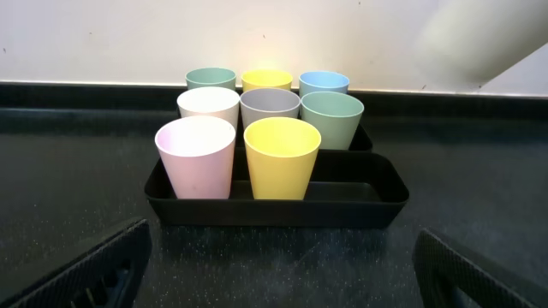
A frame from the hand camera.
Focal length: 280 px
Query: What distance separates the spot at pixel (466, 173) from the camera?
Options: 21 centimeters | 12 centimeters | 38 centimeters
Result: 38 centimeters
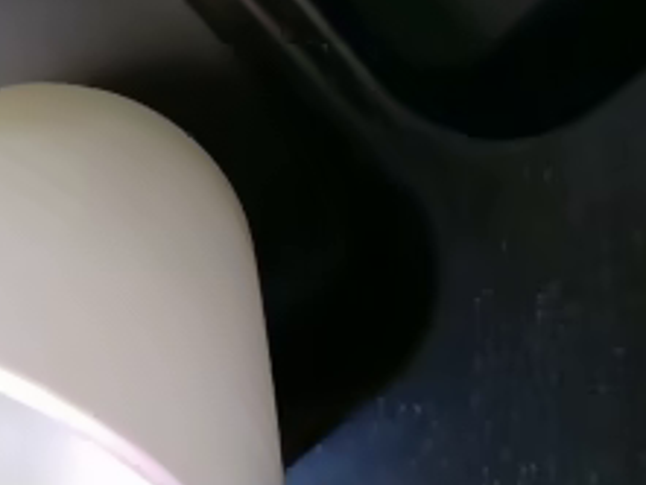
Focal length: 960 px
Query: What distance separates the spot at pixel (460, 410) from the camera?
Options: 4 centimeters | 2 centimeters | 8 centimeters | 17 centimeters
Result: 17 centimeters
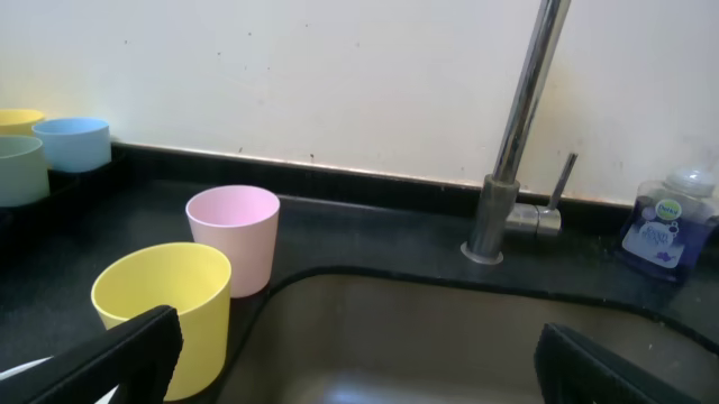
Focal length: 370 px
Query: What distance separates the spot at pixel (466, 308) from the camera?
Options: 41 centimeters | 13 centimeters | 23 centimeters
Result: 41 centimeters
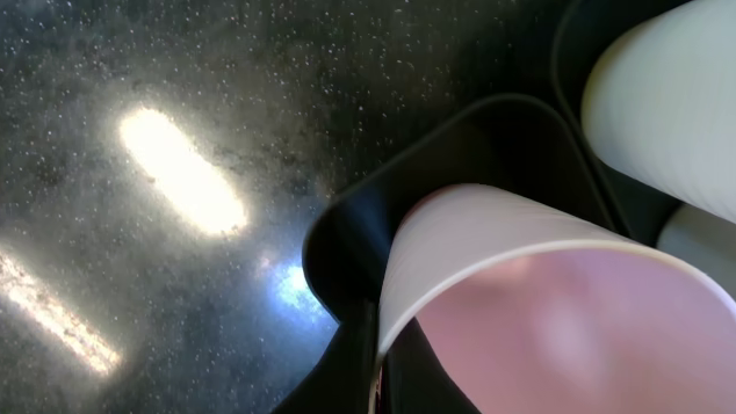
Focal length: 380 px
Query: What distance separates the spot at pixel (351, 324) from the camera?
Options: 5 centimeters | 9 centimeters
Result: 9 centimeters
